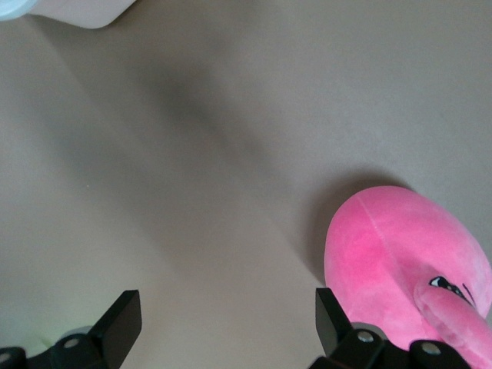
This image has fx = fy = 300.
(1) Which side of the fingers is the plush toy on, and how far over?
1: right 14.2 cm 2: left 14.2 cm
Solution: 1
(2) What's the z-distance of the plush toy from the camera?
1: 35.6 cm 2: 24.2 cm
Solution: 2
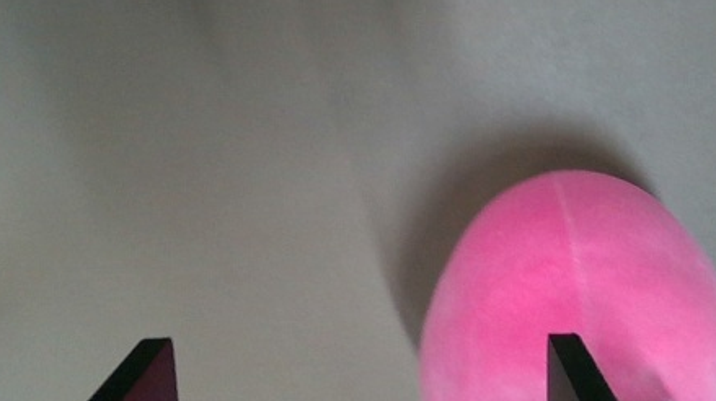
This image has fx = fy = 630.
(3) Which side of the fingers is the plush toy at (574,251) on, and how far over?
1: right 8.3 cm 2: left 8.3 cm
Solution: 1
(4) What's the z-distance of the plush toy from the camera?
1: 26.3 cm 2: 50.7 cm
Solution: 1
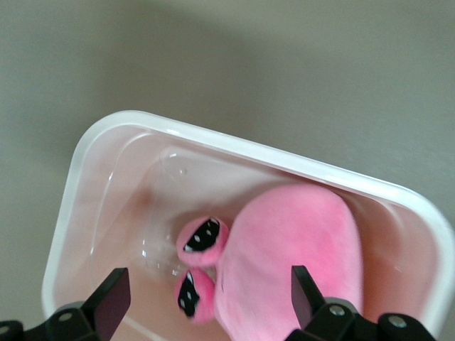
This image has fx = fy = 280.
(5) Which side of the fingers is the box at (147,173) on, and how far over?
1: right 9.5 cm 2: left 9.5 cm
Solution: 2
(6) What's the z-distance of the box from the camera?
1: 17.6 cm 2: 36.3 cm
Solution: 2
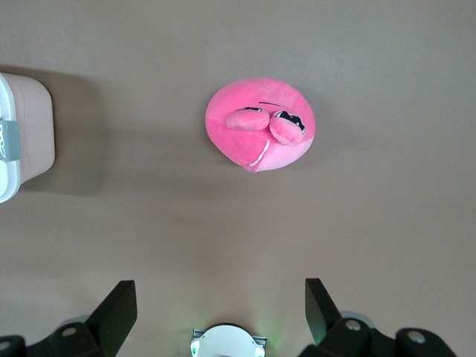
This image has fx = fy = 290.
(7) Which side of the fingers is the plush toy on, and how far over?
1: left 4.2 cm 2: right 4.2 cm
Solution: 2
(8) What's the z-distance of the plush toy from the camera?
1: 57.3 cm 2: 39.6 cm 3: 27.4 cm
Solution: 2
